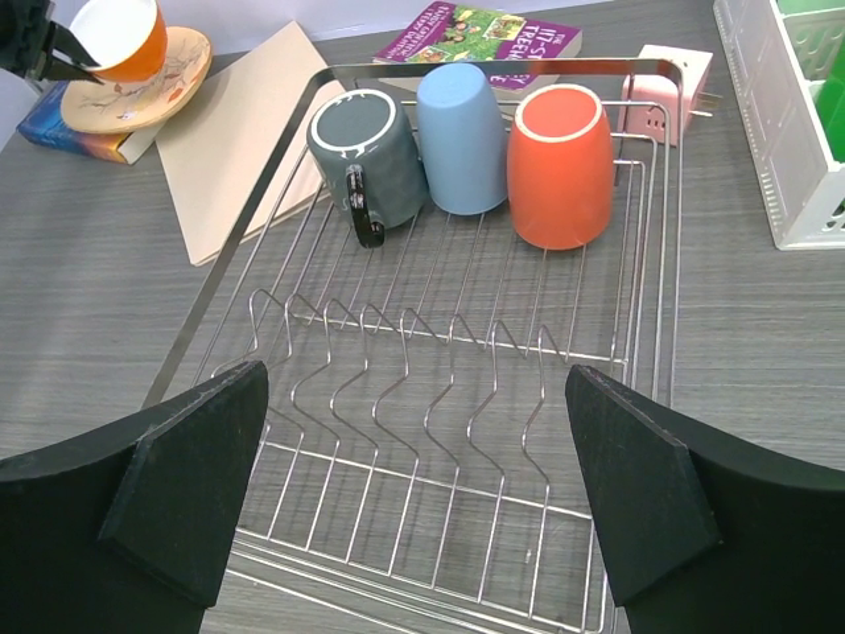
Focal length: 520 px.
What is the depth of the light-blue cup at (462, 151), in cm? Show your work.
Actual size ≈ 12.3 cm
Opposite edges: (456, 63), (468, 216)
Size in pixels = √((468 - 456)² + (216 - 63)²) = 153 px
Distance = focal length × actual size / size in pixels = 520 × 12.3 / 153 = 41.8 cm
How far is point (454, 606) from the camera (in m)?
0.334
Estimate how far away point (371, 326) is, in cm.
44.9
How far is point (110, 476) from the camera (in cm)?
7.6
